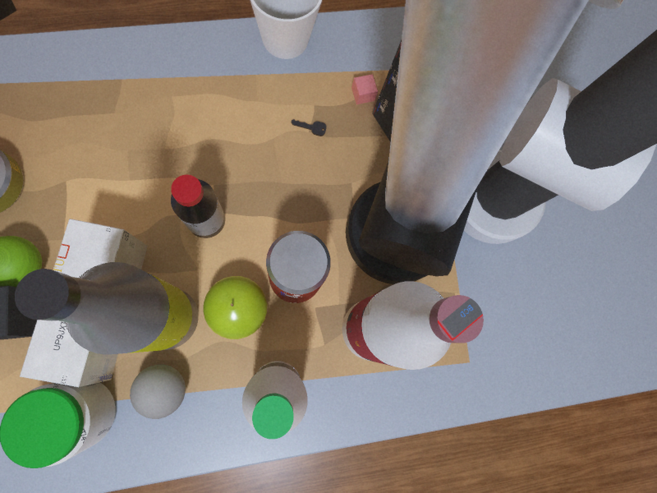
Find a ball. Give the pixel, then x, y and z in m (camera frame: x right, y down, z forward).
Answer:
(158, 391), at (-0.181, 0.154, 0.498)

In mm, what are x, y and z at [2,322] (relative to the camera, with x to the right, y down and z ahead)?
(-340, 79, 490)

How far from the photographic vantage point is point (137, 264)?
55.9 centimetres

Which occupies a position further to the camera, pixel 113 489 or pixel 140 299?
pixel 113 489

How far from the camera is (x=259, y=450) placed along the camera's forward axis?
1.803ft

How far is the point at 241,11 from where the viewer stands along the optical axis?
1487mm

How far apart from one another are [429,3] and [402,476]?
1.298 meters

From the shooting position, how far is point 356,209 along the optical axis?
22.90 inches

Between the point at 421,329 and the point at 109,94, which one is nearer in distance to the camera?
the point at 421,329

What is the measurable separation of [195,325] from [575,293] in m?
0.493

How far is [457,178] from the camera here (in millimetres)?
325

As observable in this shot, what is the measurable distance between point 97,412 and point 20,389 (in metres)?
0.125

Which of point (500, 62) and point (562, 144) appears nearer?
point (500, 62)

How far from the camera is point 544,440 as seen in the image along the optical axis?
4.318 ft

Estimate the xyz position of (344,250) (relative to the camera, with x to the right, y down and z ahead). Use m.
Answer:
(0.021, 0.005, 0.606)

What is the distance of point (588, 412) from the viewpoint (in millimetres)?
1343

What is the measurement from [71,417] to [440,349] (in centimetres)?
35.3

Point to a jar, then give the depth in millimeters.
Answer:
(56,423), 445 millimeters

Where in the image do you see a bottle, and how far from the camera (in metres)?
(410,325), 0.355 metres

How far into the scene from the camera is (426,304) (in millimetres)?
336
